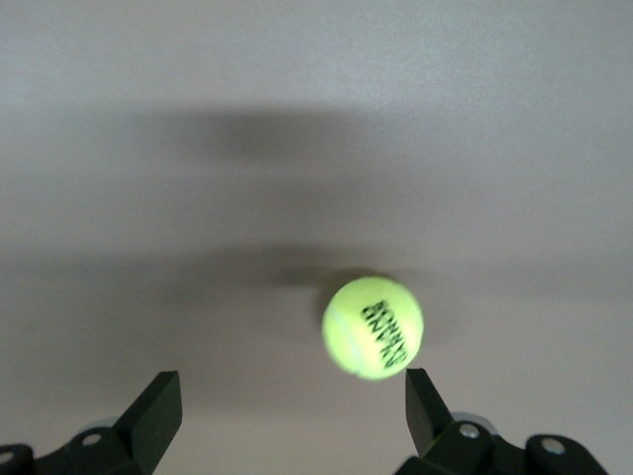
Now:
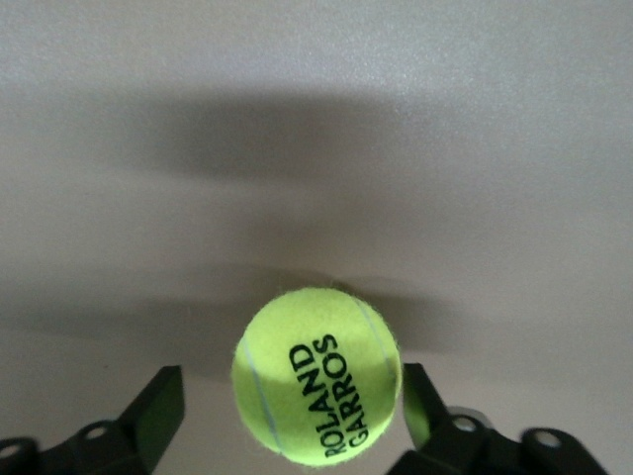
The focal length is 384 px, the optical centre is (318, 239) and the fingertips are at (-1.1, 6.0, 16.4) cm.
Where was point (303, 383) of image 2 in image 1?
[372, 326]
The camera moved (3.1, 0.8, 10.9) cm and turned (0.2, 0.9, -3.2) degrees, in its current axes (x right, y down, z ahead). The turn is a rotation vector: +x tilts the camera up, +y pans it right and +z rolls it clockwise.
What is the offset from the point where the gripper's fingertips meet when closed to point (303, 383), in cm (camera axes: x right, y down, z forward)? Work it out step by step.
Same point in image 1: (372, 326)
Lens distortion: small
Corrected for the turn = (372, 326) rotated by (-0.2, -0.9, 3.2) degrees = (361, 330)
Disparity in x = 361 - 303 = 58 px
Pixels from centre = 361 - 318 = 43 px
Depth = (focal length * move right - pixels from centre * move ahead) / disparity = (384 * 3.1 - 43 * 10.9) / 58 = (1190.4 - 468.7) / 58 = 721.7 / 58 = 12.4 cm
Right of the camera = (x - centre x) * depth / focal length = (303 - 318) * 12.4 / 384 = -0.5 cm
Down from the camera = (y - centre y) * depth / focal length = (383 - 239) * 12.4 / 384 = 4.7 cm
From the fingertips = (right, down, depth) - fingertips = (-0.5, 4.7, 12.4) - (-1.1, 6.0, 16.4) = (0.6, -1.3, -4.0) cm
Between the fingers? maybe
